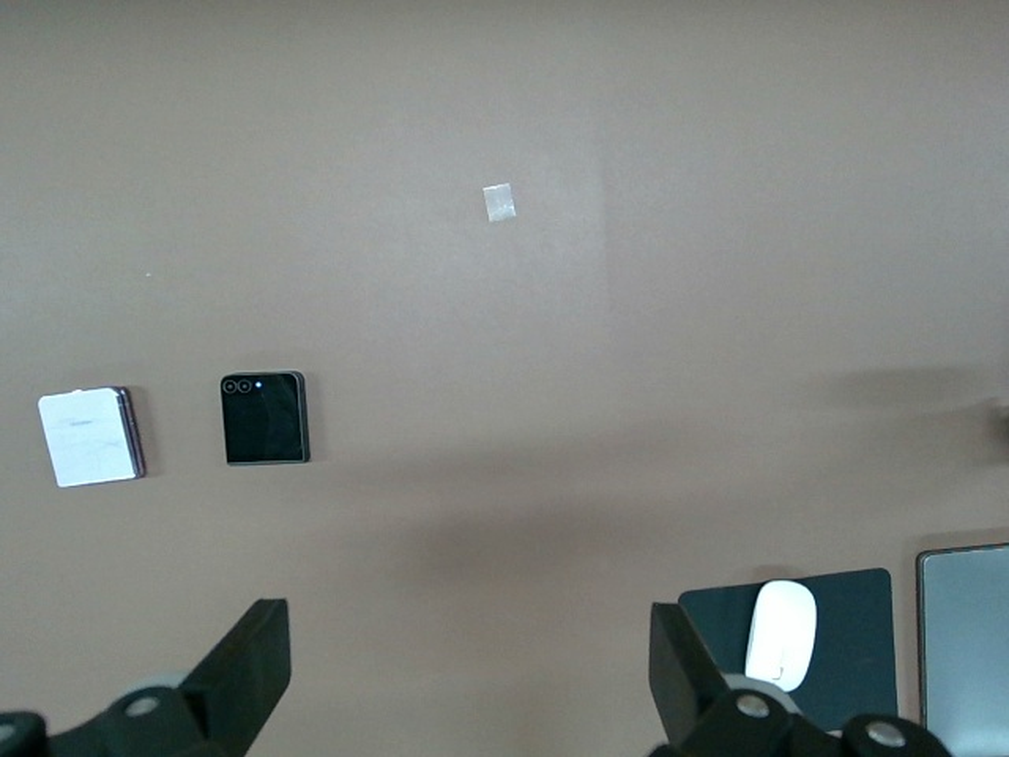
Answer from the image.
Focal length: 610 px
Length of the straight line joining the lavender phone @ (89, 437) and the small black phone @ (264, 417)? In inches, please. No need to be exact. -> 6 in
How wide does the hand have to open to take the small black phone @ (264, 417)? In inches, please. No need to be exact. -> 3 in
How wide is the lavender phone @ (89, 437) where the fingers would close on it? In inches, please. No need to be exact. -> 3 in
